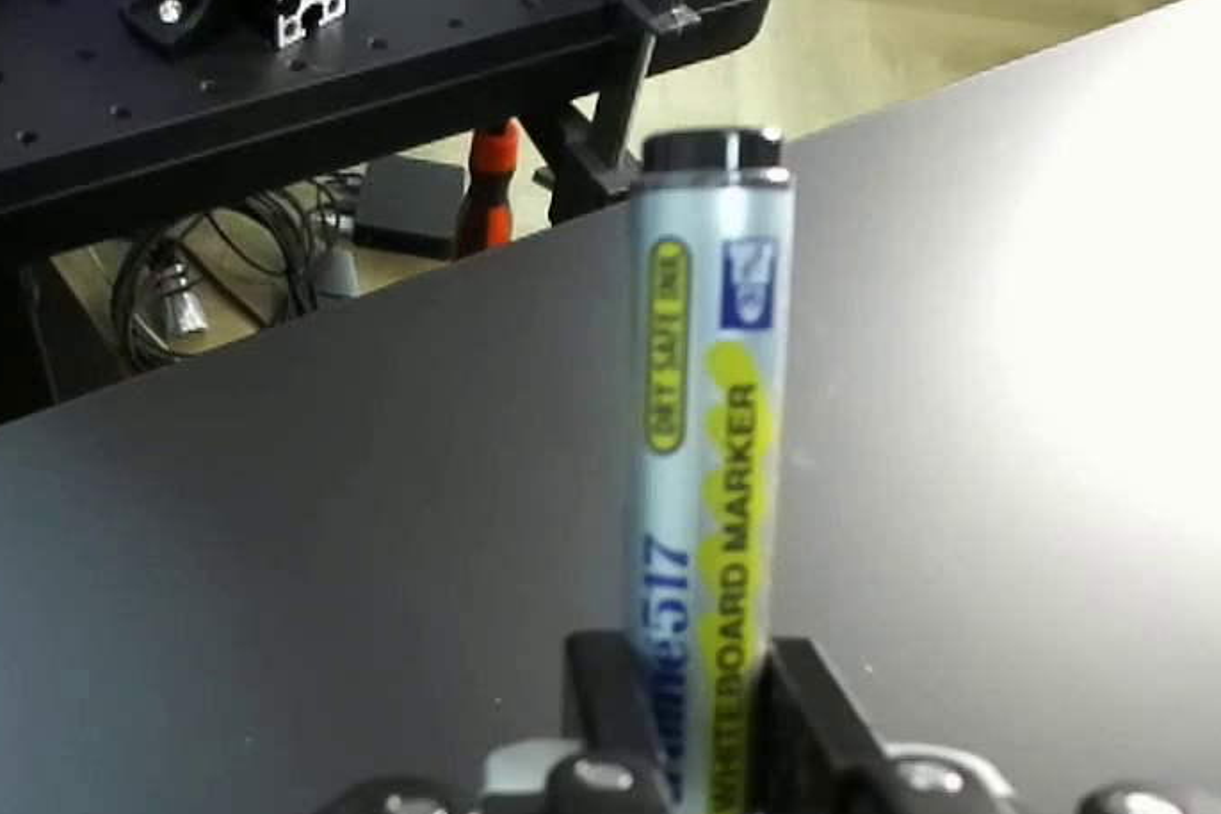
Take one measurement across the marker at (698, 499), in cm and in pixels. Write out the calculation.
Physical size ≈ 1.7 cm
Edges: (633, 497), (775, 503)
Size in pixels = √((775 - 633)² + (503 - 497)²) = 142 px
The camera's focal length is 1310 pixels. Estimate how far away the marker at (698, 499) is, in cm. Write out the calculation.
Distance from the camera = focal length × physical size / size in pixels = 1310 × 1.7 / 142 = 15.7 cm
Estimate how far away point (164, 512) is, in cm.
37.7
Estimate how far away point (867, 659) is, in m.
0.376
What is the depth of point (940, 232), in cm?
47.0
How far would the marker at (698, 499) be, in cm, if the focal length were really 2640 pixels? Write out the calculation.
Distance from the camera = focal length × physical size / size in pixels = 2640 × 1.7 / 142 = 31.6 cm
